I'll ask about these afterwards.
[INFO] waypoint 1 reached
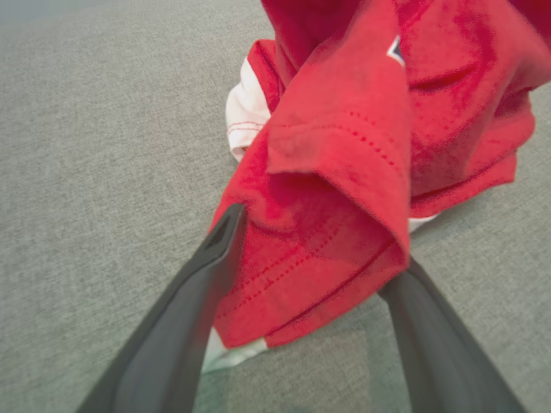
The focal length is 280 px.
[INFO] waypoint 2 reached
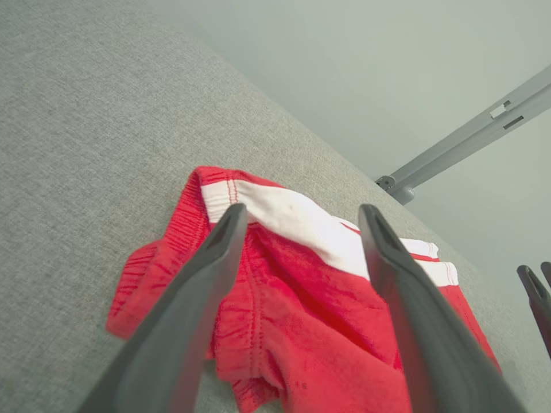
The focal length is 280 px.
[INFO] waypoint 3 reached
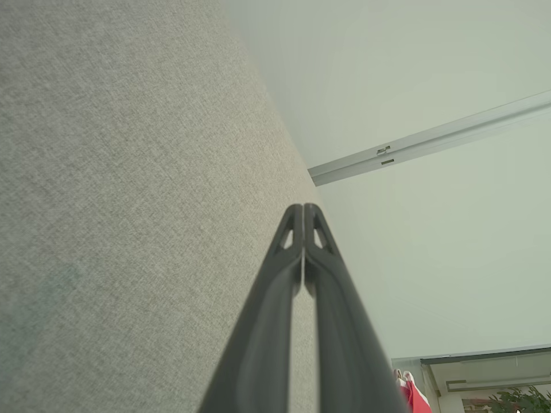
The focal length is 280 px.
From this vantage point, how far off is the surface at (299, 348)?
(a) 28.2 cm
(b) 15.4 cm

(a) 28.2 cm

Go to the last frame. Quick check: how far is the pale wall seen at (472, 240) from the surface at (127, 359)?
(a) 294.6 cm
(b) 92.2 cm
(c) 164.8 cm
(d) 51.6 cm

(b) 92.2 cm

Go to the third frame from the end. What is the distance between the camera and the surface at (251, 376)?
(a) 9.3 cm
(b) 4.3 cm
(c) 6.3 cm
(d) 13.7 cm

(a) 9.3 cm

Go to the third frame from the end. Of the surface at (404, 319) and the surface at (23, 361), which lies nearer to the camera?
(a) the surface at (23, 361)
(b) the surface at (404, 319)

(b) the surface at (404, 319)

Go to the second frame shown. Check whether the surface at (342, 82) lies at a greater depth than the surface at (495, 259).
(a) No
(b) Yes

(a) No

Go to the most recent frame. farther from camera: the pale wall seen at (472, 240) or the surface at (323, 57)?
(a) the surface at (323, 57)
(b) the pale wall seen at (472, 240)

(b) the pale wall seen at (472, 240)

